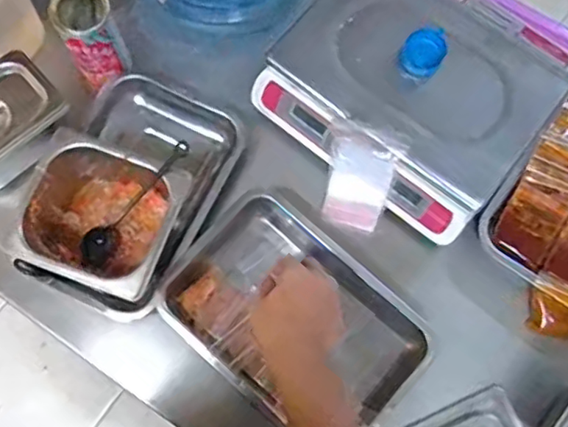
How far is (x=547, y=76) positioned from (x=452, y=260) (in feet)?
0.861

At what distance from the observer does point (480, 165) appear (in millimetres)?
716

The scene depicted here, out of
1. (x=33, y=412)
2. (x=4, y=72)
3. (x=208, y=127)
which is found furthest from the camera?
(x=33, y=412)

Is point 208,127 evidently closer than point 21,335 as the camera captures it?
Yes

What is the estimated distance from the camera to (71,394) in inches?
59.28

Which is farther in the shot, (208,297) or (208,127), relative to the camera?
(208,127)

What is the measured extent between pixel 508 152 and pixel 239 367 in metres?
0.415

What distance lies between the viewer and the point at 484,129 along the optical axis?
71.8 cm

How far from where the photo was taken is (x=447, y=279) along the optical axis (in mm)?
757

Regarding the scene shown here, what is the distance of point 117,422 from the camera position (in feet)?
4.828

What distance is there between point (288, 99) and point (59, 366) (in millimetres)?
1114

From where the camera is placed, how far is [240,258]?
2.502 ft

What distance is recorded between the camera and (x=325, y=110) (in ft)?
2.362

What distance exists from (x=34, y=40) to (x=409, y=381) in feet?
2.441

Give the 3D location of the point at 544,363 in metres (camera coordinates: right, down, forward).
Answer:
(0.329, 0.189, 0.737)

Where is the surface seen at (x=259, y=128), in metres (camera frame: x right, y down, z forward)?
(-0.035, -0.122, 0.837)

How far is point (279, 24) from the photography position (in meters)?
0.808

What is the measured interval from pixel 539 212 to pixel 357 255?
245 mm

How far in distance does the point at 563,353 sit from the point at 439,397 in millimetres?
170

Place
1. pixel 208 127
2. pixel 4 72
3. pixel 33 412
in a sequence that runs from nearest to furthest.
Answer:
pixel 4 72 < pixel 208 127 < pixel 33 412

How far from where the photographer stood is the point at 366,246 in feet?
2.570

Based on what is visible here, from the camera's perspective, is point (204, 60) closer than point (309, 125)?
No

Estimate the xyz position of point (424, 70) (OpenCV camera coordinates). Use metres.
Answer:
(0.175, -0.179, 0.727)
